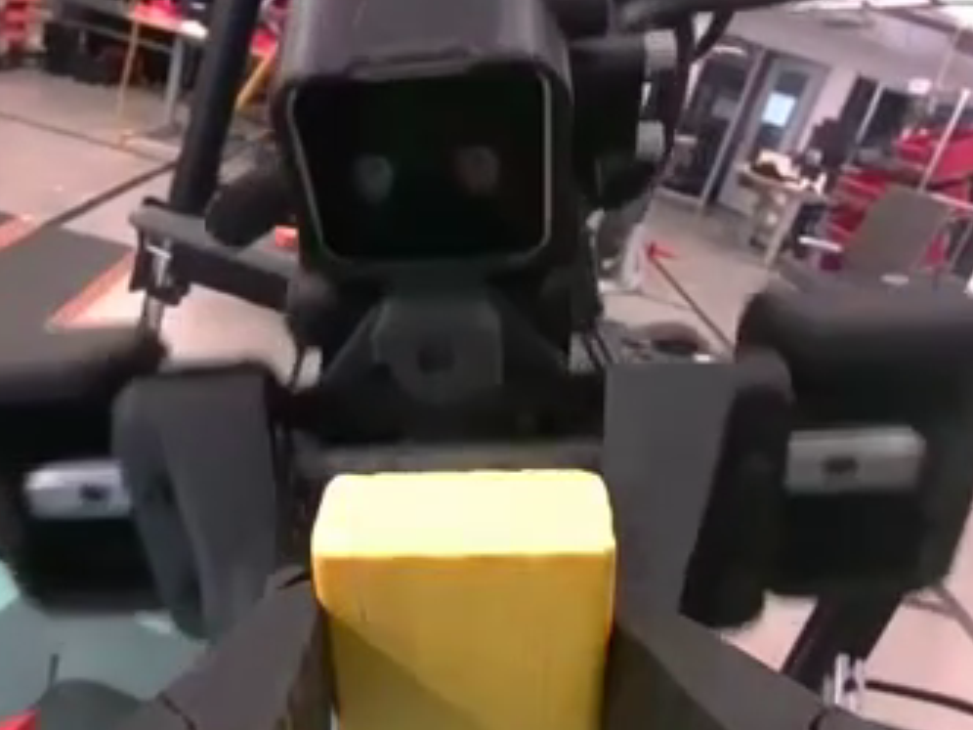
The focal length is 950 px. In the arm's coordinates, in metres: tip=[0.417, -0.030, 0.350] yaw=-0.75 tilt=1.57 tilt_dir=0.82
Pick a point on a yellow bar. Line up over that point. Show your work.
Yellow bar: pixel (464, 561)
Going straight down, the gripper lands: below the picture
Error right in the picture ≈ -0.007 m
Error up in the picture ≈ -0.016 m (measured in the arm's xy plane; from this camera angle, the point appears above the landing spot)
Picture right, in the arm's axes = (cos(yaw), sin(yaw)) = (cos(-0.75), sin(-0.75)) = (0.732, -0.682)
Picture up, in the arm's axes = (-sin(yaw), cos(yaw)) = (0.682, 0.732)
Move = error right × picture right + error up × picture up = -0.007 × (0.732, -0.682) + (-0.016) × (0.682, 0.732) = (-0.016, -0.007) m
Target = tip + move = (0.417, -0.030) + (-0.016, -0.007) = (0.401, -0.037) m
Distance to move = √((-0.016)² + (-0.007)²) = 0.017 m
Lined up to begin with (within 0.02 m)? 0.017 < 0.02, so yes
